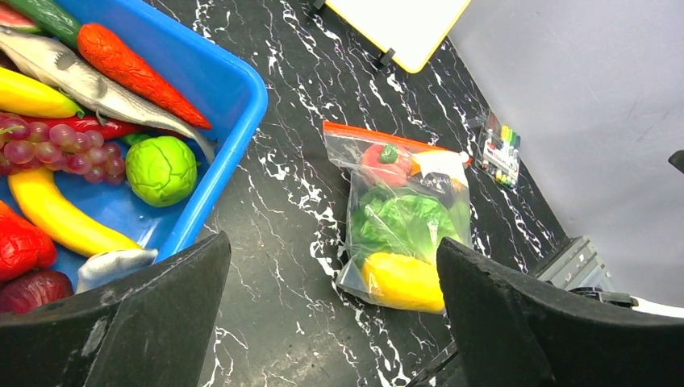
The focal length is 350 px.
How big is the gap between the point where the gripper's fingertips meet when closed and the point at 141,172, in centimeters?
25.7

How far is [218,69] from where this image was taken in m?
0.345

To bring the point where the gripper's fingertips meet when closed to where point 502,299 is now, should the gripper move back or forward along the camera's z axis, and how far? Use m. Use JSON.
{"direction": "back", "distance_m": 0.062}

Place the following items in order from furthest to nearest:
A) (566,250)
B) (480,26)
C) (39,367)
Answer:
(480,26), (566,250), (39,367)

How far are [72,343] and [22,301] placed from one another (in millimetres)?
291

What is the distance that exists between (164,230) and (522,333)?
36.4 centimetres

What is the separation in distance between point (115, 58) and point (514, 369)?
1.284ft

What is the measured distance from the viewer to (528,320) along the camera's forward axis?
76 millimetres

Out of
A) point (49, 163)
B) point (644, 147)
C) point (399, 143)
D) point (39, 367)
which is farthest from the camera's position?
point (644, 147)

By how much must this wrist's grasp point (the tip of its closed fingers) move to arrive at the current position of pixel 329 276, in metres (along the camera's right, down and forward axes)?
(-0.006, 0.083, 0.295)

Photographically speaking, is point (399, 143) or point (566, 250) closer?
point (399, 143)

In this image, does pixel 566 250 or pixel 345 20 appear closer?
pixel 345 20

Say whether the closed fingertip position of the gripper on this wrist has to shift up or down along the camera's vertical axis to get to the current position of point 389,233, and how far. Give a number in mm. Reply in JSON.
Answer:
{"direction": "down", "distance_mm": 25}

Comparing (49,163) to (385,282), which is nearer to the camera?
(49,163)

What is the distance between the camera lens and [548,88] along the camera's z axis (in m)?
0.688

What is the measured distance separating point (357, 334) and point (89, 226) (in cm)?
31.4

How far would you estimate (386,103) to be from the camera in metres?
0.606

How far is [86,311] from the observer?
0.221ft

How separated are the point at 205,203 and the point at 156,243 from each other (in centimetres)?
12.1

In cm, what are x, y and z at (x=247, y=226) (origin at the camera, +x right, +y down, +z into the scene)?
(-10.6, 3.6, 41.9)

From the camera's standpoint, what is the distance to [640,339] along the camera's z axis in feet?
0.157

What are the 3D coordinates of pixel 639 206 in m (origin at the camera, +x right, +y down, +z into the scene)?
(0.559, 0.018, 0.634)

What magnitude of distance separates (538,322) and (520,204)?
2.244ft

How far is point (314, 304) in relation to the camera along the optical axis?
0.423 metres

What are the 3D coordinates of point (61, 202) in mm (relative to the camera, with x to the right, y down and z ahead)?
(-246, 5, 310)

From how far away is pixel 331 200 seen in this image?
1.597 ft

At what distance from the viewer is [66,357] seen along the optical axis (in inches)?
2.40
